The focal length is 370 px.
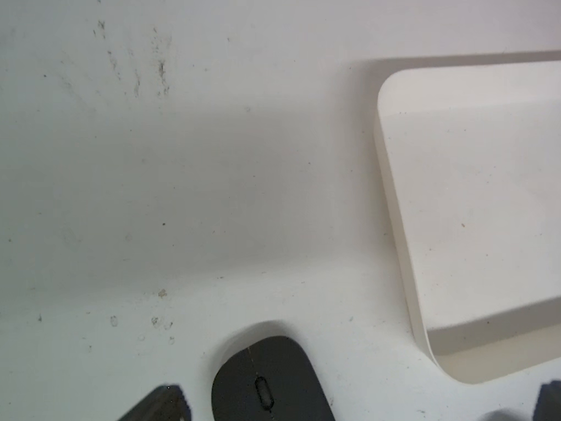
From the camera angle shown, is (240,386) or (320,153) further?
(320,153)

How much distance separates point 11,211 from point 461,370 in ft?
0.939

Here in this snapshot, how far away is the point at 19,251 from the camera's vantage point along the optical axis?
252mm

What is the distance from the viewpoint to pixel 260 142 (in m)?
0.265

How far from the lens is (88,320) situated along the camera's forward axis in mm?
242

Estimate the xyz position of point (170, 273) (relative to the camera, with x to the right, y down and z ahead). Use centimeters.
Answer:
(-6.2, 3.5, 24.7)

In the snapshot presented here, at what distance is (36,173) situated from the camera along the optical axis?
0.262m

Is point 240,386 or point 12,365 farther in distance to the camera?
point 12,365

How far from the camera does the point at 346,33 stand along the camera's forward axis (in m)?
0.286

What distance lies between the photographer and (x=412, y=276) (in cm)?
21.1

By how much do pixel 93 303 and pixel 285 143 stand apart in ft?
0.472

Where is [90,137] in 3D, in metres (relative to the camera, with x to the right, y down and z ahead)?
(-0.115, -0.044, 0.267)

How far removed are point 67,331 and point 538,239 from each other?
0.311 m

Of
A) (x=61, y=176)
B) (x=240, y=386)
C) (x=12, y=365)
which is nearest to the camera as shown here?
(x=240, y=386)

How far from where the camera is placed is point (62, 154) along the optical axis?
26.4 cm

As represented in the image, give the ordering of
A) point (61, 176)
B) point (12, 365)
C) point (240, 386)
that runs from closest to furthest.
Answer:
point (240, 386), point (12, 365), point (61, 176)

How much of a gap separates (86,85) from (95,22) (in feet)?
0.151

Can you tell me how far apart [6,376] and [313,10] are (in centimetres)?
28.9

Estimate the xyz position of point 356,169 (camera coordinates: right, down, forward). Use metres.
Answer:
(0.056, -0.028, 0.260)

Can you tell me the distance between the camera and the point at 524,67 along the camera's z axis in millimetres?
240

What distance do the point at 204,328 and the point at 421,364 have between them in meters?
0.137

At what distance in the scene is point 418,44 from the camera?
0.285 meters

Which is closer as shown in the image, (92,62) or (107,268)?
(107,268)
